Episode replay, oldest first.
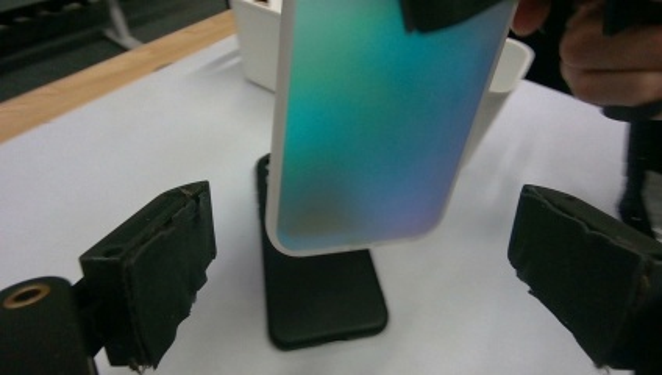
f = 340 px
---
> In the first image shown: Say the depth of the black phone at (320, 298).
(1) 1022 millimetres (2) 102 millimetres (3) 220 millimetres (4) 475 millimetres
3
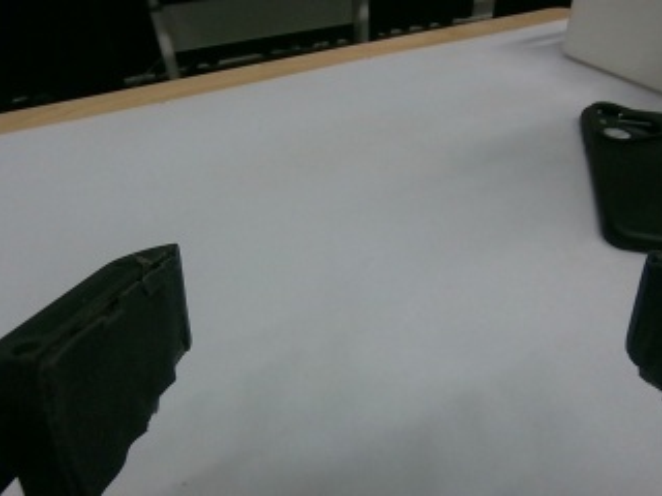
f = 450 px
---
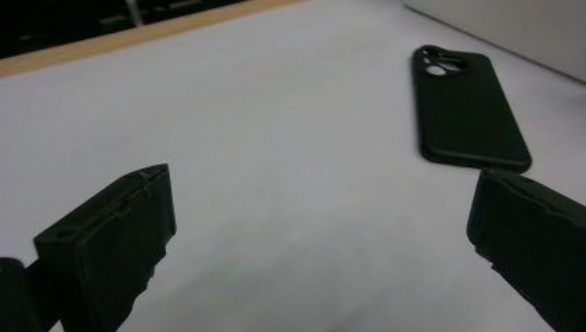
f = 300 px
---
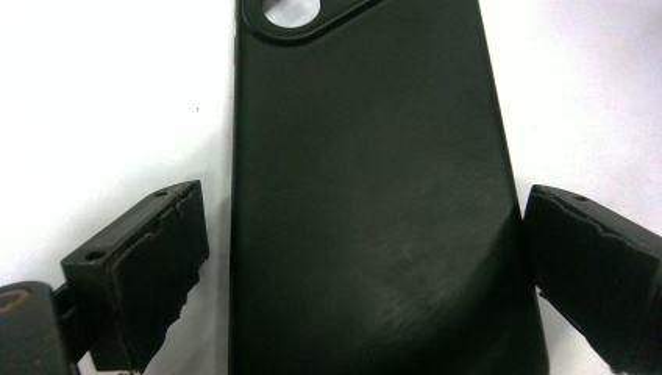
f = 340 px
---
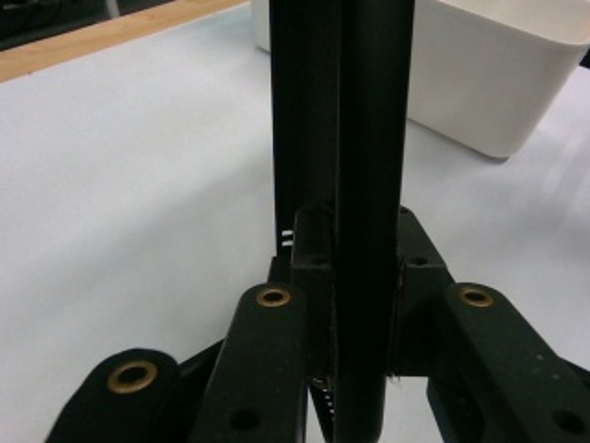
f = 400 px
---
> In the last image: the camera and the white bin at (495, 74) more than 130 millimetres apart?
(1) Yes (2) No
1
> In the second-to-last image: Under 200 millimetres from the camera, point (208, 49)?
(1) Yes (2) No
1
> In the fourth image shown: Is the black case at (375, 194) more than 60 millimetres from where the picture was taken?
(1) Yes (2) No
1
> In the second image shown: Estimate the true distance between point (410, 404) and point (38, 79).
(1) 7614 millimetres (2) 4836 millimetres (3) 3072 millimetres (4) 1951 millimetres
4
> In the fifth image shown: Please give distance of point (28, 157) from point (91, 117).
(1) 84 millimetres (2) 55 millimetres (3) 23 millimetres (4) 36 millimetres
2
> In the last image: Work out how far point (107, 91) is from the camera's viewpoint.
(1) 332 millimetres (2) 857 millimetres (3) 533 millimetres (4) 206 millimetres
1
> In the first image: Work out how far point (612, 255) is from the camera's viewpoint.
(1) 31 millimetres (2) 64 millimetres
2
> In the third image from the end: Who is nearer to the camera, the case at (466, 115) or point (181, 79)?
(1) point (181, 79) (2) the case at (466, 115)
2
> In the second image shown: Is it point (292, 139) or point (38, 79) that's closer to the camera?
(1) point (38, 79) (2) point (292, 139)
2
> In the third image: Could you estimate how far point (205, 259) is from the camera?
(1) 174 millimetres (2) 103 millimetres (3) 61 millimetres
1
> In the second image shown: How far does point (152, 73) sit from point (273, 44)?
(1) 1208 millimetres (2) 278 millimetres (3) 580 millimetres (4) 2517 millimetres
3
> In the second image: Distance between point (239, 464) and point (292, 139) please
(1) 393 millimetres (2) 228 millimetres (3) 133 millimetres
2
